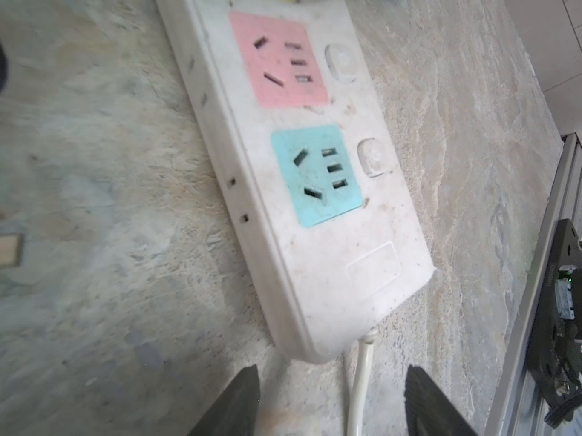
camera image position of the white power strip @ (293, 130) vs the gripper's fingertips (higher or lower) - higher
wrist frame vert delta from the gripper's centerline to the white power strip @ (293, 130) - 2.6 in up
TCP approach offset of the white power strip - 1.9 in
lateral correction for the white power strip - 0.5 in left
